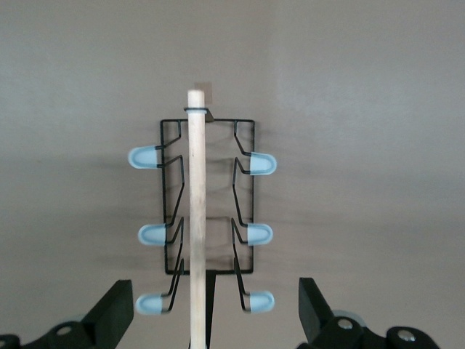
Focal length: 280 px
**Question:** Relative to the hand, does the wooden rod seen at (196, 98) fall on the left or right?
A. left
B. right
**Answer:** A. left

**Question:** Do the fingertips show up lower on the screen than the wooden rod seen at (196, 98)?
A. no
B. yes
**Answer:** B. yes

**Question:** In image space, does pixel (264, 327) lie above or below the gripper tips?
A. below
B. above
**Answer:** A. below

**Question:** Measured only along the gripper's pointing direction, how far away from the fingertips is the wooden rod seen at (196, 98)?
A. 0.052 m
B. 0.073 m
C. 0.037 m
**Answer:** B. 0.073 m

